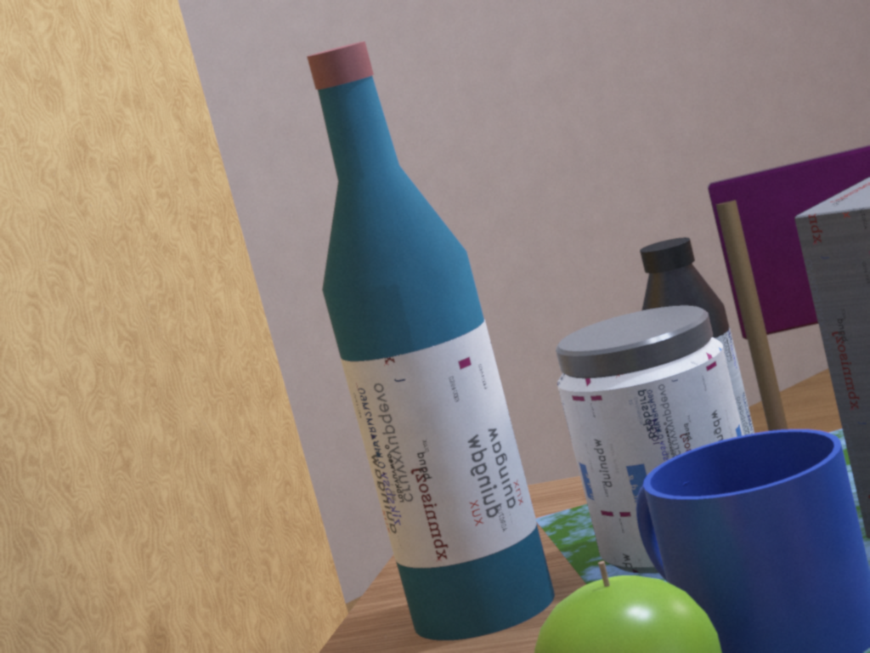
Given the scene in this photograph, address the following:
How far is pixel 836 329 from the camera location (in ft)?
3.08

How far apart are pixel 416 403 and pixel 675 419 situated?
132 mm

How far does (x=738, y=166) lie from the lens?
15.666 feet

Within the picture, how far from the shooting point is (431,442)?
95.1cm

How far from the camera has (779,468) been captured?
0.88 metres

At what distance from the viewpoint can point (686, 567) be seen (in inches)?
32.53

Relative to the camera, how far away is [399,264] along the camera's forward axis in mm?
938

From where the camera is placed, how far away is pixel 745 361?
188.37 inches

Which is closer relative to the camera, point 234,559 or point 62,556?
point 62,556

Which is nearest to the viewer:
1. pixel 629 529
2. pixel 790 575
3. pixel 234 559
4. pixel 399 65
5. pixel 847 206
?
pixel 790 575

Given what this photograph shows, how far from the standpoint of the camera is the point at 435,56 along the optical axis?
166.24 inches

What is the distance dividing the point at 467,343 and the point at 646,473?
0.12 meters

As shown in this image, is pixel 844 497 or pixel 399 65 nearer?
pixel 844 497

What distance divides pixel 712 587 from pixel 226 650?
0.37 metres

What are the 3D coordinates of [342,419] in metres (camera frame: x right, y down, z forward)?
(-0.196, 0.197, 4.072)

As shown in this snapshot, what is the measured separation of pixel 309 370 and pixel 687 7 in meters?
1.40

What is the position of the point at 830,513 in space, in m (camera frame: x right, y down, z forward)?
(0.168, 0.079, 0.814)

